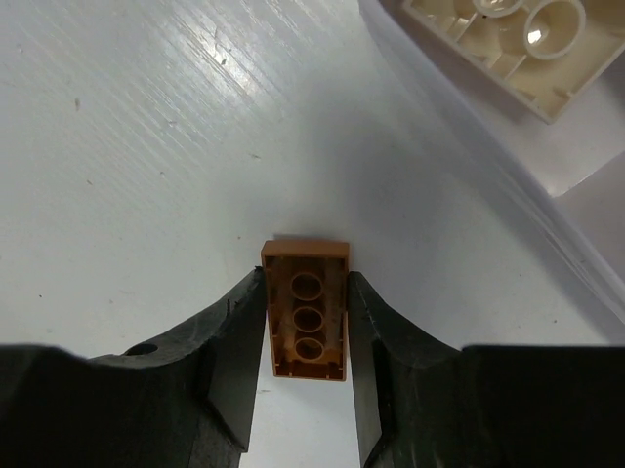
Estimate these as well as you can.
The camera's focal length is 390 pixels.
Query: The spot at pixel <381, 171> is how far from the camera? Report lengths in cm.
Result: approx. 13.2 centimetres
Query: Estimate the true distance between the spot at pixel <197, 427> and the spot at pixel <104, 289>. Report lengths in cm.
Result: approx. 12.7 centimetres
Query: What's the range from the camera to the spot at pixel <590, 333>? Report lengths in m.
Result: approx. 0.157 metres
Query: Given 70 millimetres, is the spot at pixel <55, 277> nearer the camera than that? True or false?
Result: false
